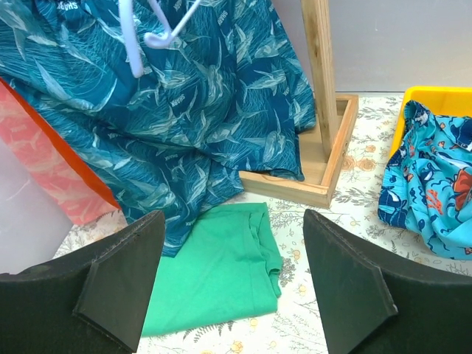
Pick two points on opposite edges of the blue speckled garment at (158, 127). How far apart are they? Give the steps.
Physical size ≈ 45.4 cm
Edge pixels: (54, 127), (307, 127)
Size in the image = 307 − 54 = 253 px
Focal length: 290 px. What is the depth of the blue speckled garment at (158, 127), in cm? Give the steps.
Distance from the camera = focal length × physical size / size in the image = 290 × 45.4 / 253 = 52.0 cm
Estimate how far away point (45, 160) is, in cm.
56.5
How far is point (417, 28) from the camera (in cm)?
51.9
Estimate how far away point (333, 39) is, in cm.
59.6
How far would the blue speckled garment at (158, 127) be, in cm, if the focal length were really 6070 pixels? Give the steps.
Distance from the camera = focal length × physical size / size in the image = 6070 × 45.4 / 253 = 1089.2 cm
